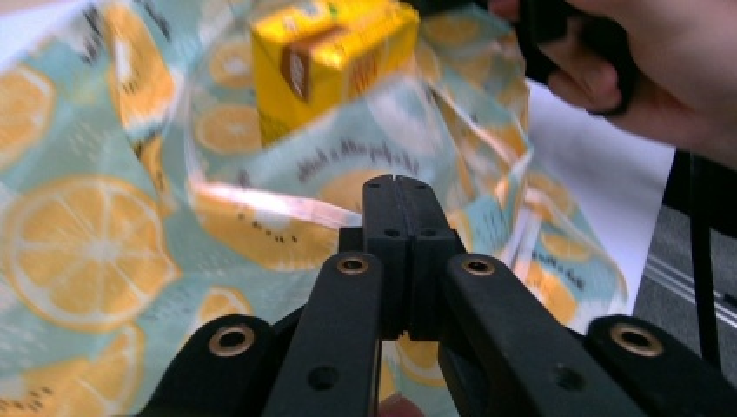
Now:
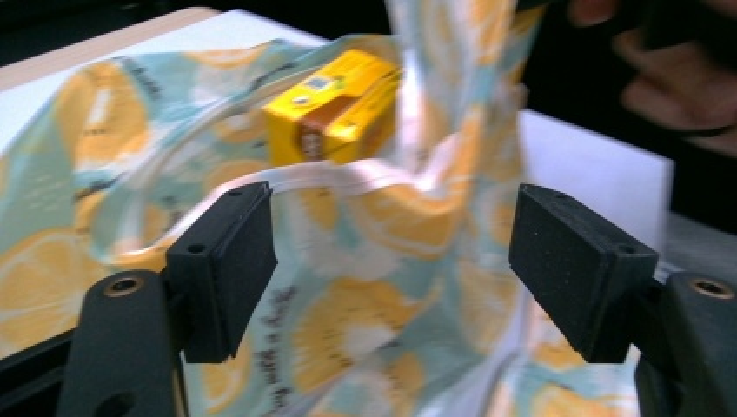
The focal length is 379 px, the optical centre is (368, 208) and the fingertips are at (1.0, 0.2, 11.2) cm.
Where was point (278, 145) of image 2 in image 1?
[267, 72]
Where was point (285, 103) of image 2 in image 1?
[273, 21]
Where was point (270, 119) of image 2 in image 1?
[256, 39]
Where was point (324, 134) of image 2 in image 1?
[309, 58]
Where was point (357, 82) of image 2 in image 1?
[352, 16]
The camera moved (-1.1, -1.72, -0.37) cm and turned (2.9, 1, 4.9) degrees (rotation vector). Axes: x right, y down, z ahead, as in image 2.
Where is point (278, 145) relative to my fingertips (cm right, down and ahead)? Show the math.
Match in image 1: (267, 72)
Lens distortion: small
Without the rotation = (267, 72) rotated by (-2.9, -1, -4.9) degrees = (251, 102)
Parallax in y = 102 − 145 = -43 px
Pixels from centre = 102 − 208 = -106 px
Depth = (focal length × move down − pixels from centre × move ahead) ÷ parallax = (379 × (-1.72) − (-106) × (-0.37)) ÷ (-43) = (-651.88 − 39.22) ÷ (-43) = -691.1 ÷ (-43) = 16.1 cm
Right of the camera = (x − centre x) × depth ÷ focal length = (278 − 368) × 16.1 ÷ 379 = -3.8 cm
Down from the camera = (y − centre y) × depth ÷ focal length = (145 − 208) × 16.1 ÷ 379 = -2.7 cm
Offset = (right, down, depth) − fingertips = (-3.8, -2.7, 16.1) − (1.0, 0.2, 11.2) = (-4.8, -2.9, 4.9) cm
Would closing now pinch that exact spot? no
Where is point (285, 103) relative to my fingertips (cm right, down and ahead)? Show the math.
Match in image 1: (273, 21)
Lens distortion: small
Without the rotation = (273, 21) rotated by (-2.9, -1, -4.9) degrees = (254, 52)
Parallax in y = 52 − 103 = -51 px
Pixels from centre = 52 − 208 = -156 px
Depth = (focal length × move down − pixels from centre × move ahead) ÷ parallax = (379 × (-1.72) − (-156) × (-0.37)) ÷ (-51) = (-651.88 − 57.72) ÷ (-51) = -709.6 ÷ (-51) = 13.9 cm
Right of the camera = (x − centre x) × depth ÷ focal length = (285 − 368) × 13.9 ÷ 379 = -3.0 cm
Down from the camera = (y − centre y) × depth ÷ focal length = (103 − 208) × 13.9 ÷ 379 = -3.9 cm
Offset = (right, down, depth) − fingertips = (-3.0, -3.9, 13.9) − (1.0, 0.2, 11.2) = (-4.0, -4.1, 2.7) cm
Would closing now pinch that exact spot? no
